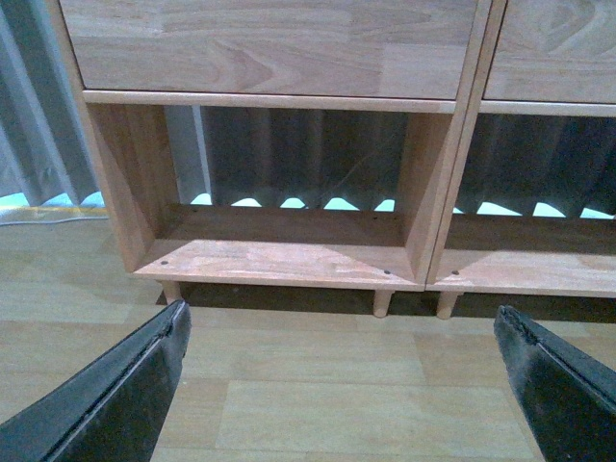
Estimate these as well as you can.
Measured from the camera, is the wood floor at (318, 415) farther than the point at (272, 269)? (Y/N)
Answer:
N
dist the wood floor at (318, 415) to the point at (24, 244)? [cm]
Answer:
The distance from the wood floor at (318, 415) to the point at (24, 244) is 87.8 centimetres.
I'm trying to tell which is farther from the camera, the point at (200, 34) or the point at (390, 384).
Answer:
Of the point at (200, 34) and the point at (390, 384), the camera is farther from the point at (390, 384).
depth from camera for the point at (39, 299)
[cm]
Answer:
From the lens, the point at (39, 299) is about 83.9 centimetres away.
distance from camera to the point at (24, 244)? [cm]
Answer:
From where the picture was taken, the point at (24, 244) is about 99.1 centimetres away.
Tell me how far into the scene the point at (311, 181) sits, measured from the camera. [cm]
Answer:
In this image, the depth of the point at (311, 181) is roughly 98.5 centimetres.
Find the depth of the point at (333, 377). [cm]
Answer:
The depth of the point at (333, 377) is 70.2 centimetres.
